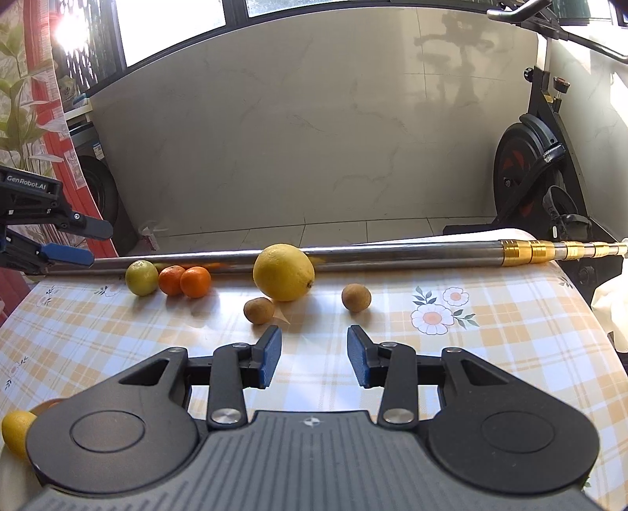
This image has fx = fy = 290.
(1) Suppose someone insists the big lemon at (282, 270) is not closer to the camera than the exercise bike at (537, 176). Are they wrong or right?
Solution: wrong
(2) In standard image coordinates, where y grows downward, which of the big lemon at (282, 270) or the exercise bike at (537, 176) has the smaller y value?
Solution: the exercise bike
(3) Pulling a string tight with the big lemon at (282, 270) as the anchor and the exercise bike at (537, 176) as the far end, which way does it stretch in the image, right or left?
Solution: right
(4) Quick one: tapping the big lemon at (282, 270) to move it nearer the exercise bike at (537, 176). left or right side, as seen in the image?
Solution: left
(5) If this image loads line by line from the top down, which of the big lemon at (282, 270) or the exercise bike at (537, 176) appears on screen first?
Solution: the exercise bike
